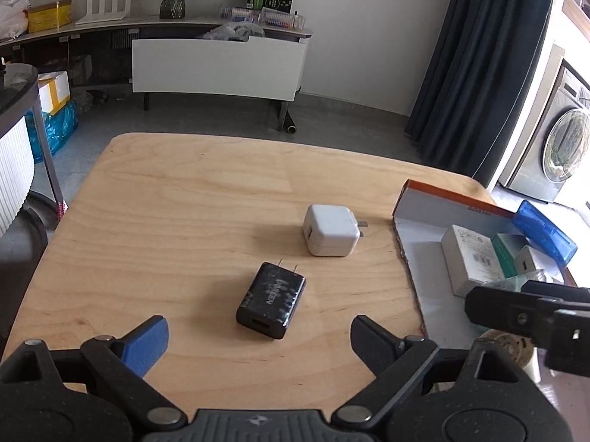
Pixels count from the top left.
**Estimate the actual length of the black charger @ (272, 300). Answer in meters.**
0.04 m

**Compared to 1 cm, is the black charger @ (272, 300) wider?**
Yes

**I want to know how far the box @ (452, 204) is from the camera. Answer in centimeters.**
27 cm

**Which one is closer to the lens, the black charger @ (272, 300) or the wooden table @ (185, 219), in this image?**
The black charger

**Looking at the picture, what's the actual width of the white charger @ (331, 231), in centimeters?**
4 cm

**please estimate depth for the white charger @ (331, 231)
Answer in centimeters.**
22 cm

